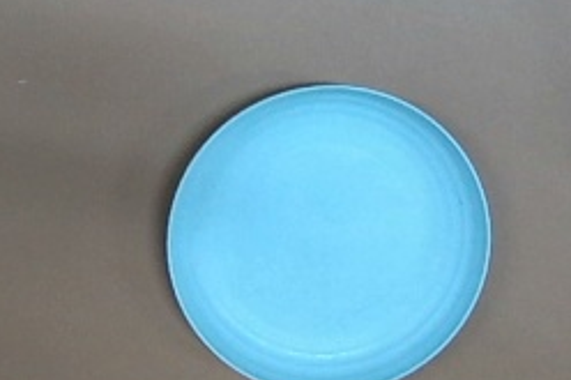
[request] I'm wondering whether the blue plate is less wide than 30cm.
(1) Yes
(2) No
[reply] 1
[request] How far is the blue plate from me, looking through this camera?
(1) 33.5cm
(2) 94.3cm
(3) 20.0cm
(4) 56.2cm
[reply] 4
